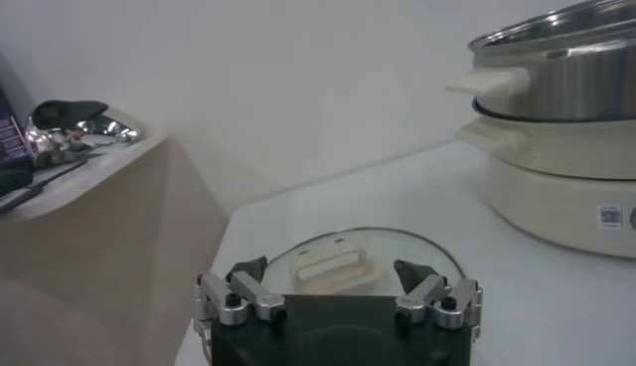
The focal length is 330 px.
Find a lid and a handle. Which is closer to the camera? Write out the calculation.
Lid: pixel (339, 264), depth ≈ 35.5 cm
Handle: pixel (504, 82), depth ≈ 30.0 cm
Comparison: 30.0 < 35.5
Closer: handle
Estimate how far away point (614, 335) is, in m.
0.258
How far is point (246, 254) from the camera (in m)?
0.523
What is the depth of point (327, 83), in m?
0.645
